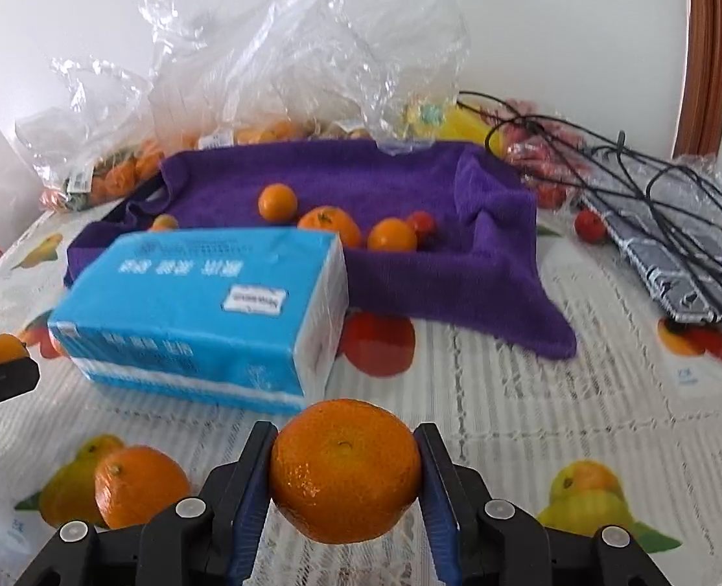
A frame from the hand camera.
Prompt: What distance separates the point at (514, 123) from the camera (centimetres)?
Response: 37.9

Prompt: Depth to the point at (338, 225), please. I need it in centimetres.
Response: 24.7

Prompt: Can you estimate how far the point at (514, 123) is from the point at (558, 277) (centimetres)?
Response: 21.1

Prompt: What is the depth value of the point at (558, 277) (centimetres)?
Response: 25.7

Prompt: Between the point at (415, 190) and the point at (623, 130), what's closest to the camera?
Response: point at (415, 190)

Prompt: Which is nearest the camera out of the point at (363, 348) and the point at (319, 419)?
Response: point at (319, 419)

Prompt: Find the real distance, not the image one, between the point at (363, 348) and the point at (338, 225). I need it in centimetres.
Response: 8.0

